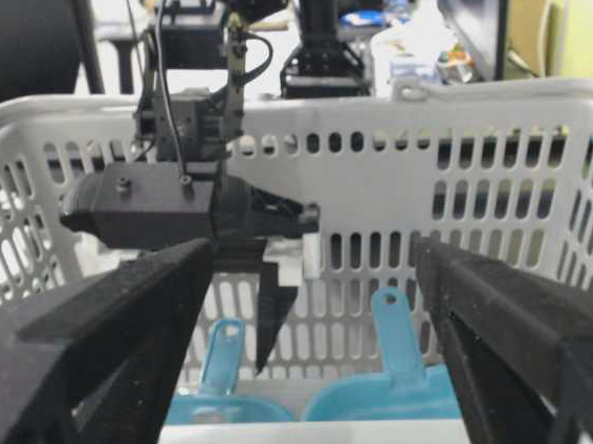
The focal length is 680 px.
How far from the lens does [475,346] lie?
0.427 feet

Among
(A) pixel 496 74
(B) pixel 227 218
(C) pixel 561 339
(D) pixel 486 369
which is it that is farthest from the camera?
(A) pixel 496 74

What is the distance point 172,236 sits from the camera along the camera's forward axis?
0.344m

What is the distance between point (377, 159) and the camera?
458 millimetres

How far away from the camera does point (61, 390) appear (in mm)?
93

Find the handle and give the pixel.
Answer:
[222,352]

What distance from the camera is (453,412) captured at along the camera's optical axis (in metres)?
0.381

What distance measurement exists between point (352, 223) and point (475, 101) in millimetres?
118

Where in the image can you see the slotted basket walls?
(463,178)

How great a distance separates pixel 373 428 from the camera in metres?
0.220

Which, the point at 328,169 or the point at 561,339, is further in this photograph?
the point at 328,169

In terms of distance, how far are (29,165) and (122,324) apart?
38.1 cm

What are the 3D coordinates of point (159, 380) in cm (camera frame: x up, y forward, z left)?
(-3.1, 13.4, 2.7)

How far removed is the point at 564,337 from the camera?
90 mm

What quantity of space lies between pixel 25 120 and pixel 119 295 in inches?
14.71

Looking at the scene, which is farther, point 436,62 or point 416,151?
point 436,62

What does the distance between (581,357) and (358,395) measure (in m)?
0.308

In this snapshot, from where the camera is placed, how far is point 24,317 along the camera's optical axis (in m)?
0.097

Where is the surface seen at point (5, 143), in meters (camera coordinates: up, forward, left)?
(0.049, 0.432, 0.184)
